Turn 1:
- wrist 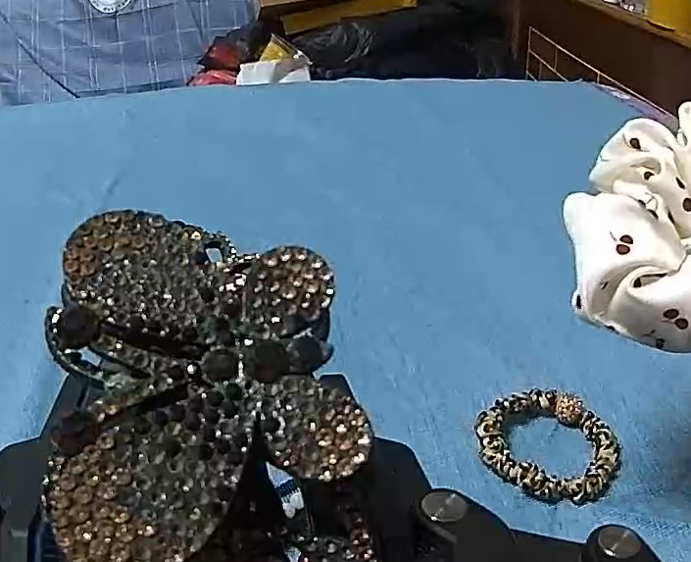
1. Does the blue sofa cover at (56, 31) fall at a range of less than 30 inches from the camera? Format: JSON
{"value": false}
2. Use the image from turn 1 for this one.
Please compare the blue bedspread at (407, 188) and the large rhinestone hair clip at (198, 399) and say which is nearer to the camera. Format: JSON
{"value": "large rhinestone hair clip"}
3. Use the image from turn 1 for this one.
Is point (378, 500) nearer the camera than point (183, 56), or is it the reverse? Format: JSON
{"value": "point (378, 500)"}
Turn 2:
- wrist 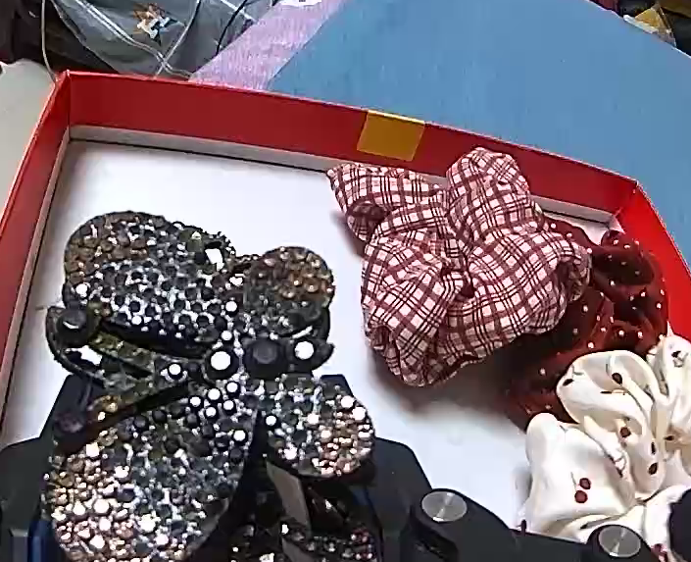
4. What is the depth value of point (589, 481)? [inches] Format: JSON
{"value_in": 5.8}
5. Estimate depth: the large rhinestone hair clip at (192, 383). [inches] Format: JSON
{"value_in": 2.8}
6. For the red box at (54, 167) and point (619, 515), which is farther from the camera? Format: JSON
{"value": "red box at (54, 167)"}
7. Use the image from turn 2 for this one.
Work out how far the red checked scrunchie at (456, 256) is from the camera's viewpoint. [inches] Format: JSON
{"value_in": 6.7}
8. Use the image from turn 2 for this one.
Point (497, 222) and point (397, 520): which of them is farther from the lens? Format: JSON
{"value": "point (497, 222)"}
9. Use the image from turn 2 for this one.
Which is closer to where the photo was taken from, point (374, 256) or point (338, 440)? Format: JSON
{"value": "point (338, 440)"}
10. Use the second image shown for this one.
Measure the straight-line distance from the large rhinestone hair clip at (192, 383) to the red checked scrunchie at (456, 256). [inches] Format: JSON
{"value_in": 4.5}
